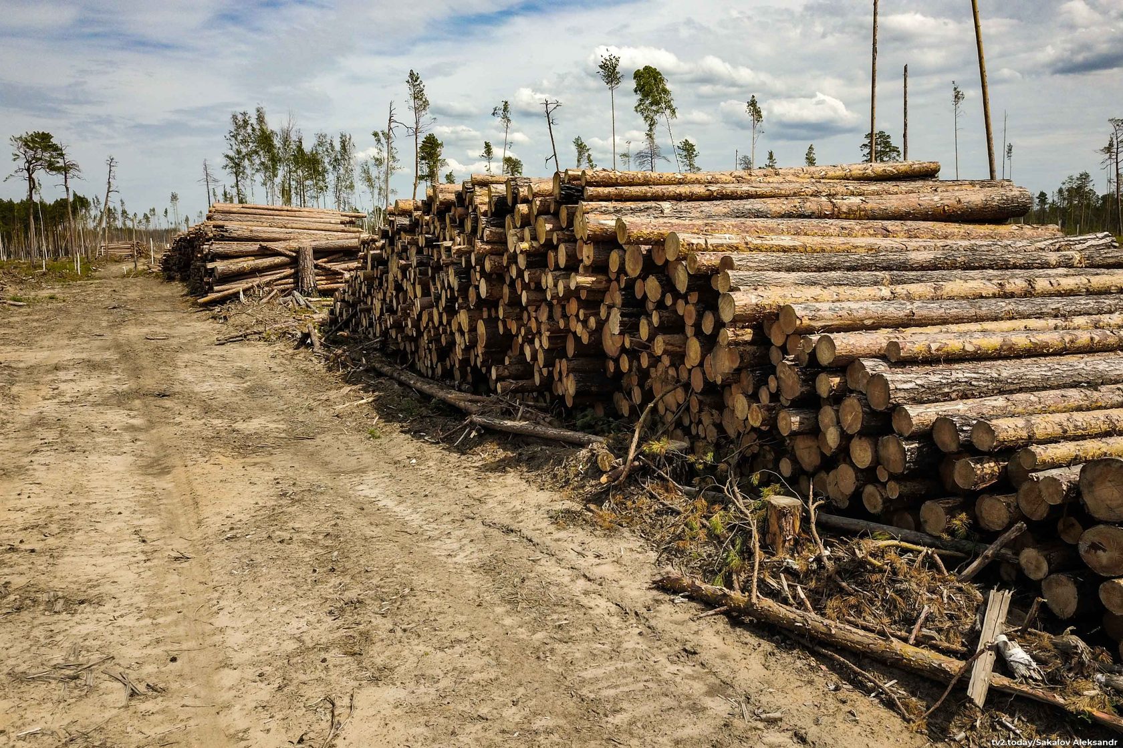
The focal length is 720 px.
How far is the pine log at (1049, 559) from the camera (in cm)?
452.3
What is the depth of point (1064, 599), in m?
4.34
